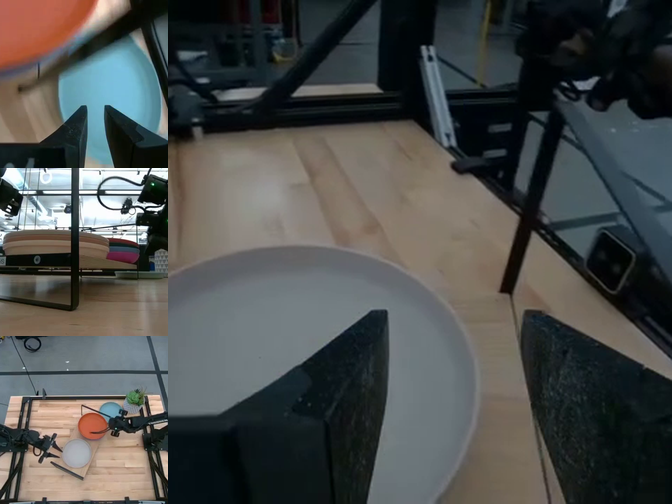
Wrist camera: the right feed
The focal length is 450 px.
Work out how far left or right the grey plate at pixel (263, 348) is from the claw.
a: left by 102 mm b: right by 102 mm

a

how far till the fingertips are even with the grey plate at pixel (263, 348)
a: 19 mm b: 36 mm c: 130 mm d: 68 mm

c

